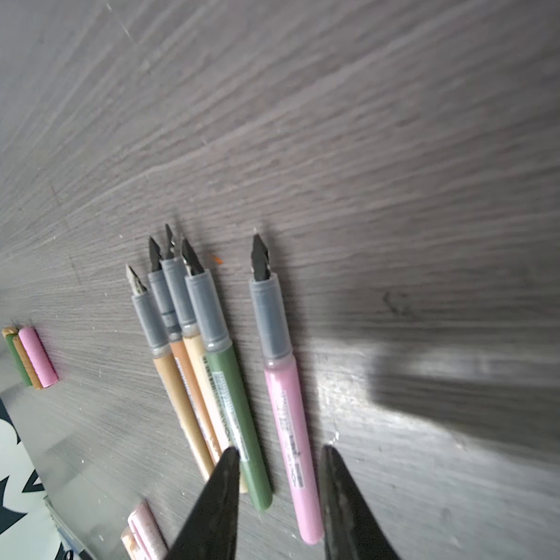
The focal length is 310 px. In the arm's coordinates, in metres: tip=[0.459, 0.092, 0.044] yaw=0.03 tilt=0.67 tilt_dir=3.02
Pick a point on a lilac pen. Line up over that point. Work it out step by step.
Lilac pen: at (281, 372)
Where the gripper would land: (326, 406)
Error right in the image ≈ -0.013 m
Error up in the image ≈ 0.013 m
Image right, in the arm's axes = (cos(yaw), sin(yaw)) = (cos(0.03), sin(0.03)) = (1.000, 0.030)
Image up, in the arm's axes = (-sin(yaw), cos(yaw)) = (-0.030, 1.000)
Move = error right × image right + error up × image up = -0.013 × (1.000, 0.030) + 0.013 × (-0.030, 1.000) = (-0.013, 0.013) m
New position = tip + move = (0.459, 0.092) + (-0.013, 0.013) = (0.446, 0.105) m
Length of the move = √((-0.013)² + 0.013²) = 0.018 m
Lined up before moving (within 0.02 m)? 0.018 < 0.02, so yes
